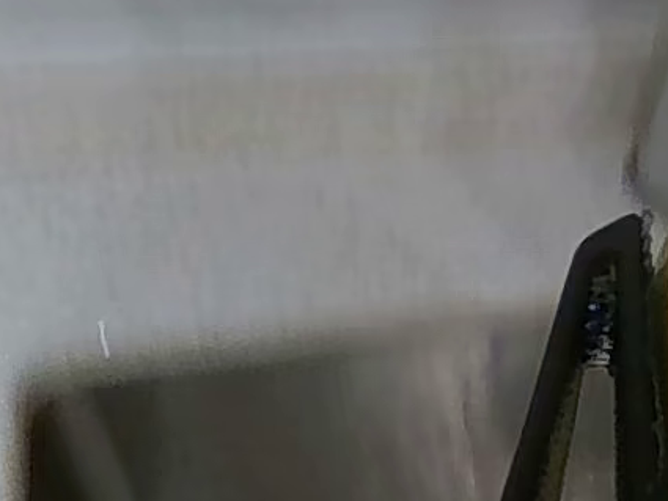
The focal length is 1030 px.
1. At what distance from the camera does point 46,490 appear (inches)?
About 14.2 inches.
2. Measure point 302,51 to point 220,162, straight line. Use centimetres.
I get 5.6 centimetres.
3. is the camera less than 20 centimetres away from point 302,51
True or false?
False
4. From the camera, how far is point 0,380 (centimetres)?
About 35.7 centimetres.
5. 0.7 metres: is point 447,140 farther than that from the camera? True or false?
False
